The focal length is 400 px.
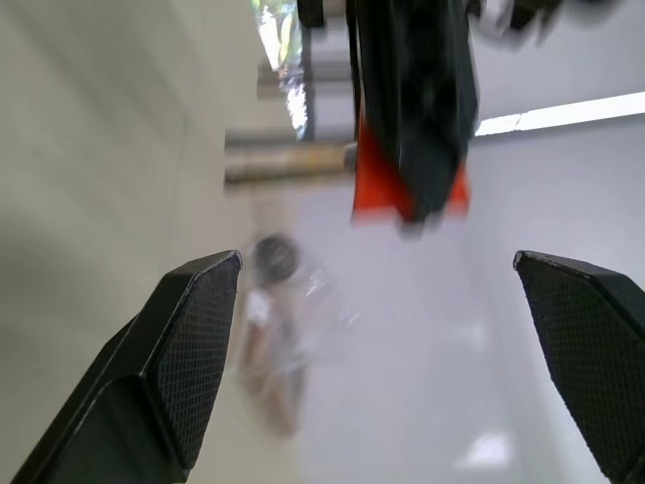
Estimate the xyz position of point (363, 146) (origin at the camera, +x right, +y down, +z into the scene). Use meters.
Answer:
(0.012, -0.024, 0.103)

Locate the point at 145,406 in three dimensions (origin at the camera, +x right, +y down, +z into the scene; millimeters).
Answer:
(-26, 25, 60)

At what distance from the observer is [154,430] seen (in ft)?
0.206

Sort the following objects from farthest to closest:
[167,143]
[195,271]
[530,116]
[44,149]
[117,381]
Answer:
[530,116], [167,143], [44,149], [195,271], [117,381]

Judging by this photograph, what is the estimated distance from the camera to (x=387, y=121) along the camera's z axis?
97mm

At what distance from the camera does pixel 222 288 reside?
0.090m

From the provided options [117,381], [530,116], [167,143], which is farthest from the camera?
[530,116]

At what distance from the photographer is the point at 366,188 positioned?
10.6 cm

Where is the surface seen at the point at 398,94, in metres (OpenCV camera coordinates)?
(0.019, -0.034, 0.093)

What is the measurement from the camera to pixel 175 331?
0.065m

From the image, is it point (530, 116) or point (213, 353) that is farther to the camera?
point (530, 116)

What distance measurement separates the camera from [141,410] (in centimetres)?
6.0

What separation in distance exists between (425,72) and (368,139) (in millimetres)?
21

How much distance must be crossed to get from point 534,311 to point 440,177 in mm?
39

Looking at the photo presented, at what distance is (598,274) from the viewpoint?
0.244 ft

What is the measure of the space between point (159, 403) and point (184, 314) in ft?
0.049

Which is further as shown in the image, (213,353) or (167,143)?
(167,143)

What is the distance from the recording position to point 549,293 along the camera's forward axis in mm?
87

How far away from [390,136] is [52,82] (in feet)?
0.754

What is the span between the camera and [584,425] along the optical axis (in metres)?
0.074

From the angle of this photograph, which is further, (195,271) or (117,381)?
(195,271)

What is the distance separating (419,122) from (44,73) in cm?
23.3

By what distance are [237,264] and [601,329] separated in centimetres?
7.8
